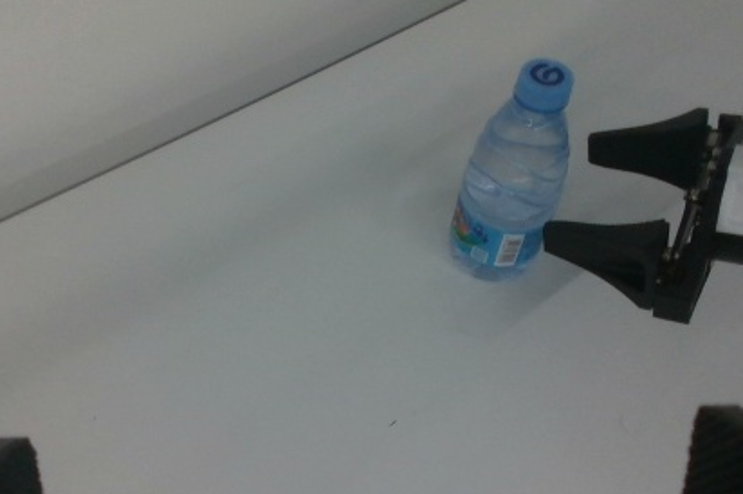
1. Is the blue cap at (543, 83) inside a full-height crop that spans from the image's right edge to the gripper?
yes
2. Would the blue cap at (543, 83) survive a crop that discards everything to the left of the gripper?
yes
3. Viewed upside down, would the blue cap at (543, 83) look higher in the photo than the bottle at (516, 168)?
no
